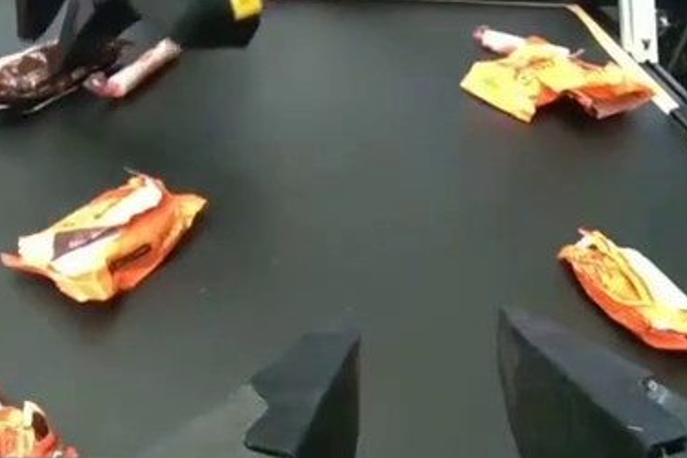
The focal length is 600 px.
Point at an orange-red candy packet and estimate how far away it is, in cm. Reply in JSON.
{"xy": [100, 251], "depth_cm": 23.6}
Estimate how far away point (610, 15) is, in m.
0.531
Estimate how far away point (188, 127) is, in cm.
33.5
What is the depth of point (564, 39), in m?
0.482
